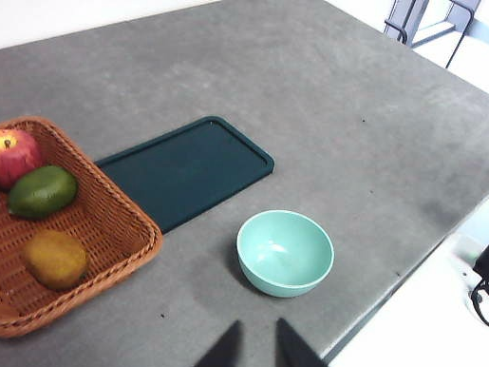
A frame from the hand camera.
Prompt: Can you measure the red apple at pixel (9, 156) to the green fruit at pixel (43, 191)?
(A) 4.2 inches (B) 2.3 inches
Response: B

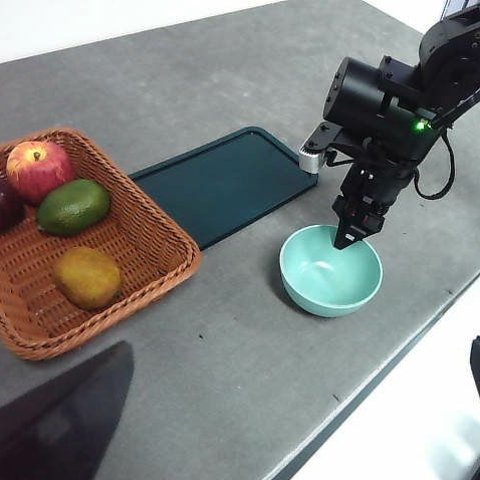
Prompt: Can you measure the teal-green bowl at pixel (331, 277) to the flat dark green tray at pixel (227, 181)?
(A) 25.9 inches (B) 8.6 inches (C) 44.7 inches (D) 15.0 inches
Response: B

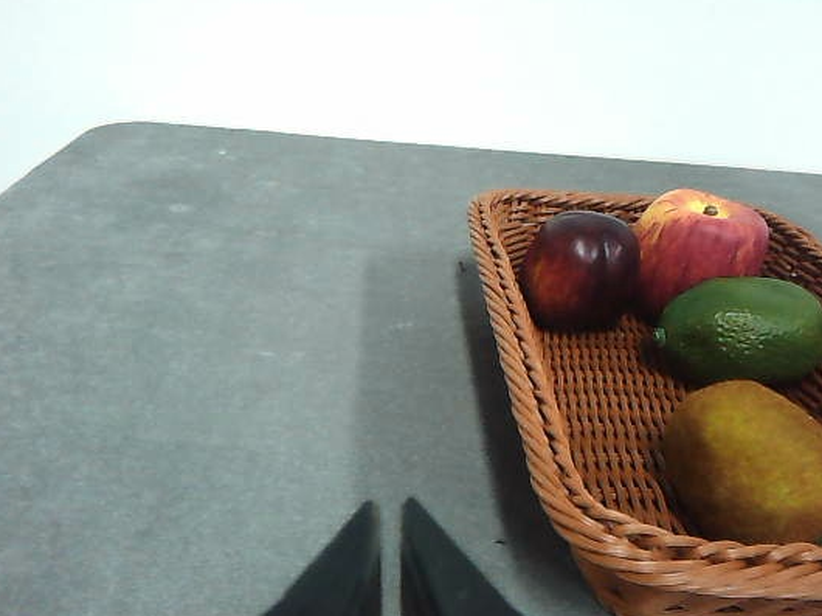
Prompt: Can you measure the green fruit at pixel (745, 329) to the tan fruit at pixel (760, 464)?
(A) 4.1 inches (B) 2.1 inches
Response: A

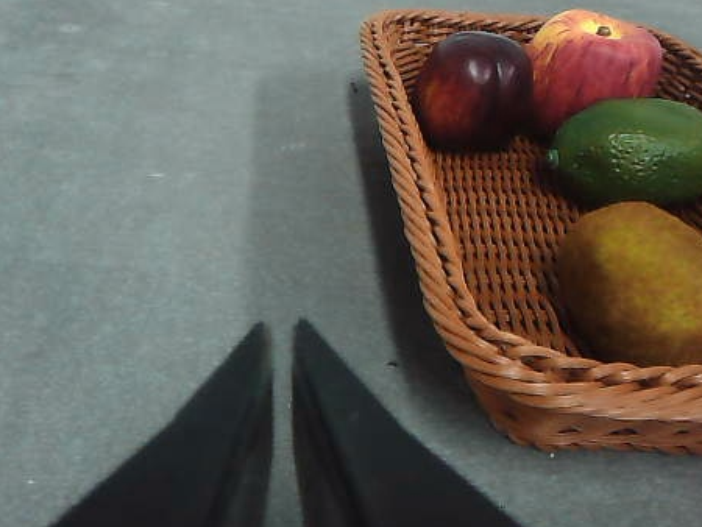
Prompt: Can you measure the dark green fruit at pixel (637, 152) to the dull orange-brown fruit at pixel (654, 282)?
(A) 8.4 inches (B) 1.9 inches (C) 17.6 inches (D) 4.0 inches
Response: D

